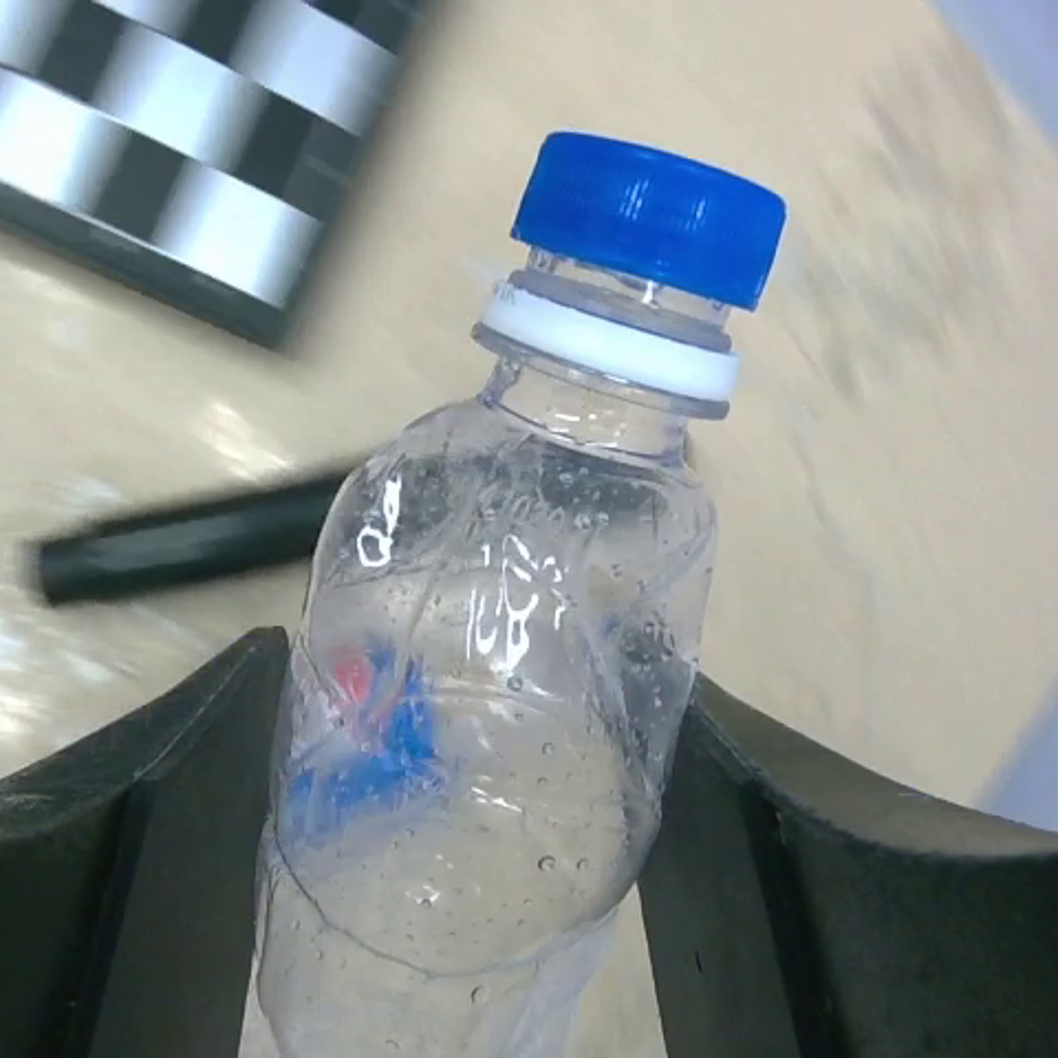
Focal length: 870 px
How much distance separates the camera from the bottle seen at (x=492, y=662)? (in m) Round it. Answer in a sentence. From the viewpoint of this photo, the bottle seen at (x=492, y=662) is 0.10 meters away.
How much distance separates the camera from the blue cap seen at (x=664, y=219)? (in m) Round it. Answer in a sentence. From the viewpoint of this photo, the blue cap seen at (x=664, y=219) is 0.09 meters away.
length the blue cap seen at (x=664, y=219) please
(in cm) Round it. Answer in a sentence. From one end to the other, the blue cap seen at (x=664, y=219) is roughly 3 centimeters.
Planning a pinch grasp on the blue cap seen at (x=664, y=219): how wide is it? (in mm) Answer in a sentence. The span of the blue cap seen at (x=664, y=219) from edge to edge is 12 millimeters.
